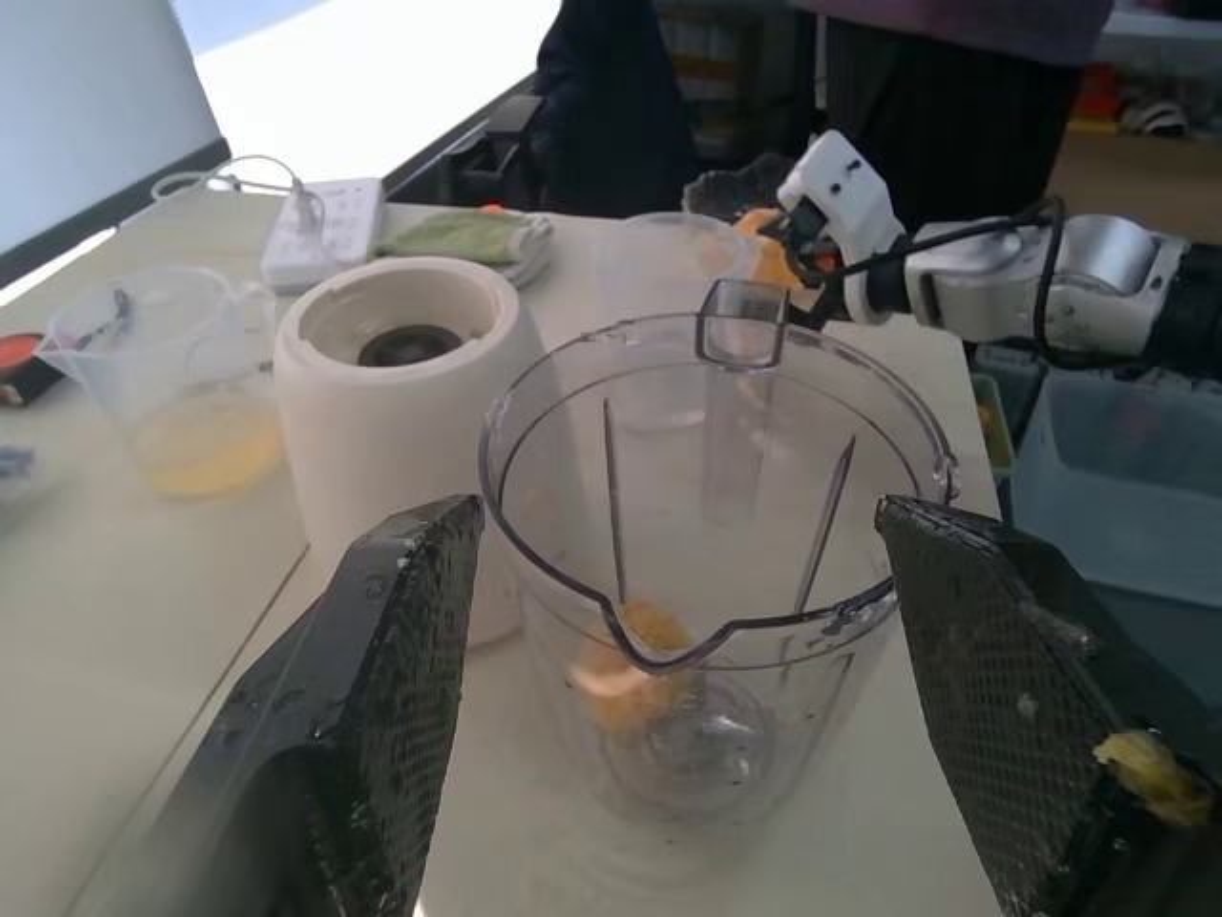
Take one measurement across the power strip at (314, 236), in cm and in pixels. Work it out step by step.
Real span ≈ 9.3 cm
Edges: (269, 240), (378, 232)
Span in pixels = sqrt((378 - 269)^2 + (240 - 232)^2) = 109 px
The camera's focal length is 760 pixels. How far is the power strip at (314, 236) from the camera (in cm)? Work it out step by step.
Depth = focal length * real span / span in pixels = 760 * 9.3 / 109 = 64.8 cm
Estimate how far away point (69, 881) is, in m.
0.30
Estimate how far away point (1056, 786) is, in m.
0.06
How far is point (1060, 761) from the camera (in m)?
0.06
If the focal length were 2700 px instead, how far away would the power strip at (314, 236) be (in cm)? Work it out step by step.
Depth = focal length * real span / span in pixels = 2700 * 9.3 / 109 = 230.4 cm
